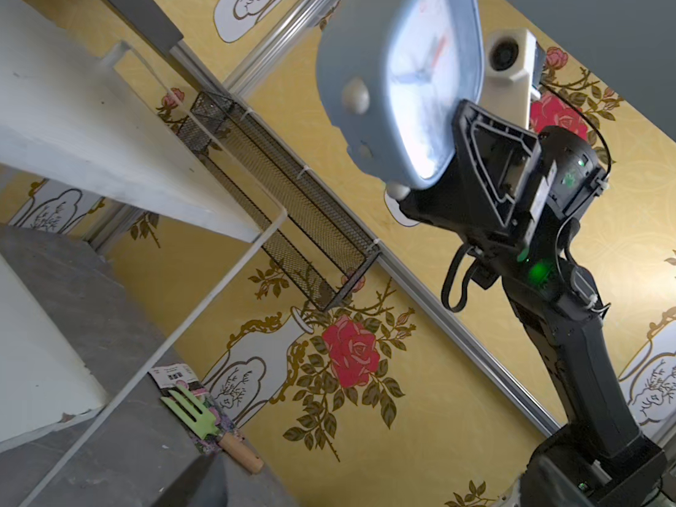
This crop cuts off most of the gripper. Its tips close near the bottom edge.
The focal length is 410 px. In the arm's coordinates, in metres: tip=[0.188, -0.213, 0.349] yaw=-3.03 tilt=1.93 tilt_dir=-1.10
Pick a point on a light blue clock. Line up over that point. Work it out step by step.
Light blue clock: at (399, 59)
Spot straight below the gripper: below the image
Gap right in the image ≈ -0.078 m
Gap up in the image ≈ 0.081 m
Image right, in the arm's axes = (cos(yaw), sin(yaw)) = (cos(-3.03), sin(-3.03)) = (-0.994, -0.111)
Image up, in the arm's axes = (-sin(yaw), cos(yaw)) = (0.111, -0.994)
Move = gap right · image right + gap up · image up = -0.078 · (-0.994, -0.111) + 0.081 · (0.111, -0.994) = (0.087, -0.072) m
Target = tip + move = (0.188, -0.213) + (0.087, -0.072) = (0.275, -0.285) m
Distance to move = √(0.087² + (-0.072)²) = 0.113 m
Already lined up (within 0.02 m)? 0.113 ≥ 0.02, so no
